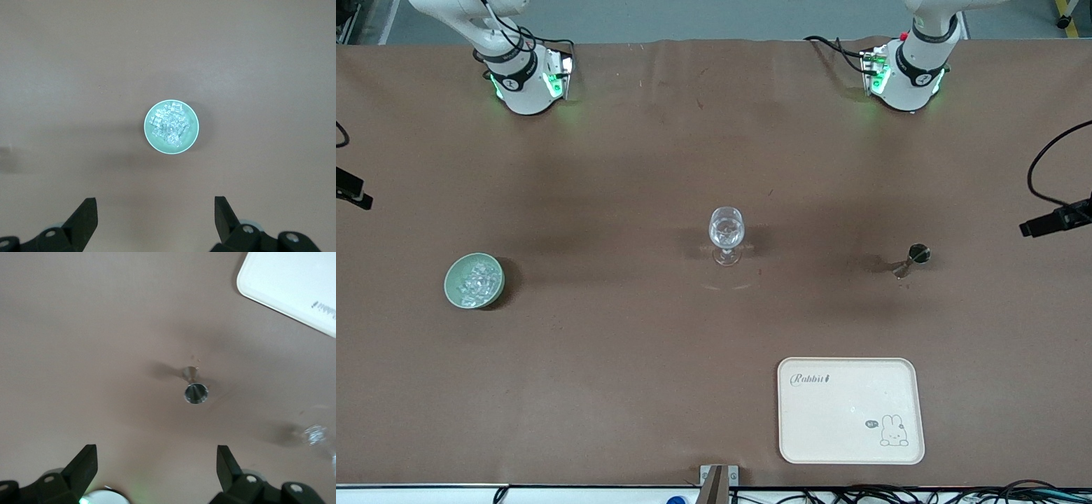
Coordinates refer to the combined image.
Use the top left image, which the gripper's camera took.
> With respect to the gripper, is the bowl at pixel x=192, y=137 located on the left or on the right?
That's right.
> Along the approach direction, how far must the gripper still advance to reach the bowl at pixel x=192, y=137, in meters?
0.344 m more.
